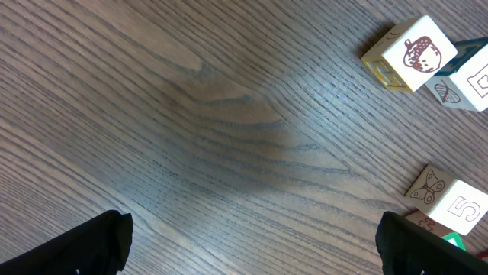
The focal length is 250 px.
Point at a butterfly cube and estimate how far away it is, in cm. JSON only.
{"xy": [451, 202], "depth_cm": 15.8}
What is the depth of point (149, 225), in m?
0.202
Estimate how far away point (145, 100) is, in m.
0.179
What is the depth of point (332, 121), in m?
0.179
